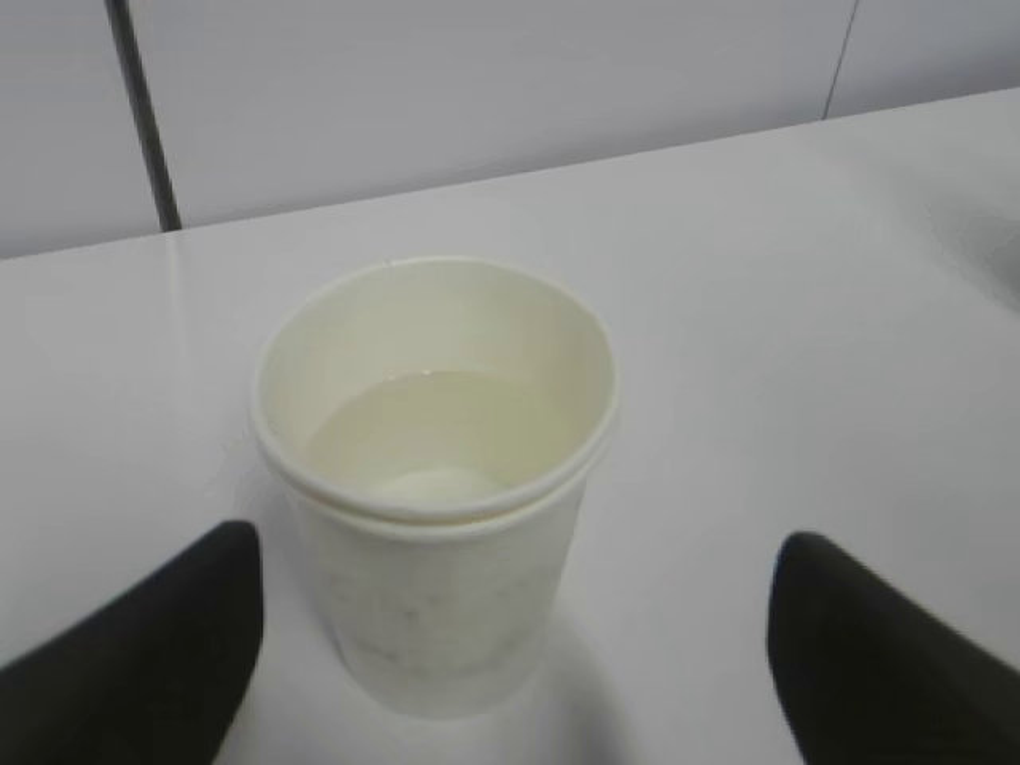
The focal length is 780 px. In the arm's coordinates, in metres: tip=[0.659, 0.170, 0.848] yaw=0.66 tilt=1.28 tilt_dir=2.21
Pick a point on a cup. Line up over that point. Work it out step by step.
Cup: at (434, 528)
Going straight down, the gripper lands: below the image
Offset right in the image: about -0.014 m
Offset up in the image: about 0.003 m
Image right, in the arm's axes = (cos(yaw), sin(yaw)) = (cos(0.66), sin(0.66)) = (0.790, 0.613)
Image up, in the arm's axes = (-sin(yaw), cos(yaw)) = (-0.613, 0.790)
Move = offset right * image right + offset up * image up = -0.014 * (0.790, 0.613) + 0.003 * (-0.613, 0.790) = (-0.013, -0.006) m
New position = tip + move = (0.659, 0.170) + (-0.013, -0.006) = (0.646, 0.164) m
Distance to move = sqrt((-0.013)^2 + (-0.006)^2) = 0.014 m
Already lined up (within 0.02 m)? 0.014 < 0.02, so yes
